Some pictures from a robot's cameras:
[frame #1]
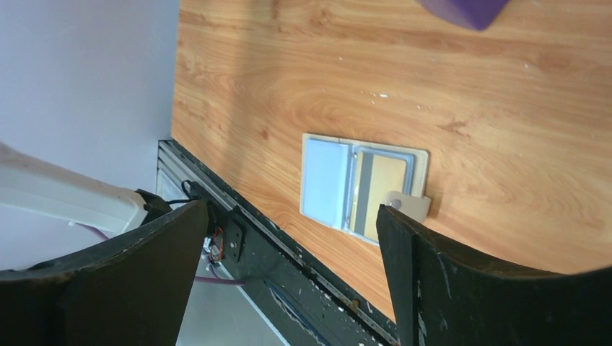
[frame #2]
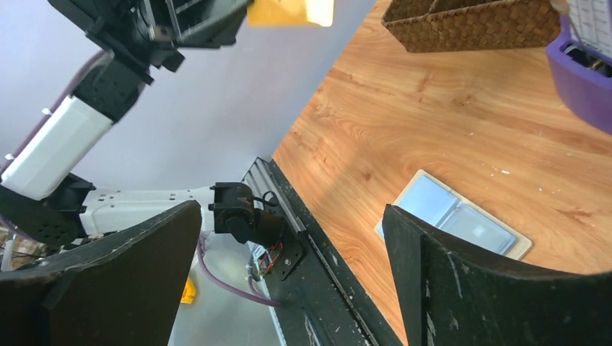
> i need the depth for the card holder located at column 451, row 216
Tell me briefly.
Looks like 343 millimetres.
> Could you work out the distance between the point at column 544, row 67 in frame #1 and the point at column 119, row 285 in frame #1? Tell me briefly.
That's roughly 267 millimetres.
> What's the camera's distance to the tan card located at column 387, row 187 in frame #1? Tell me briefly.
Roughly 295 millimetres.
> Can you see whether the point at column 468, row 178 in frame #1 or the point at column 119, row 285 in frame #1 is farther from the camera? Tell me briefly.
The point at column 468, row 178 in frame #1, by depth.
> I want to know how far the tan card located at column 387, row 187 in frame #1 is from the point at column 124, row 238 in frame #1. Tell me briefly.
My estimate is 241 millimetres.
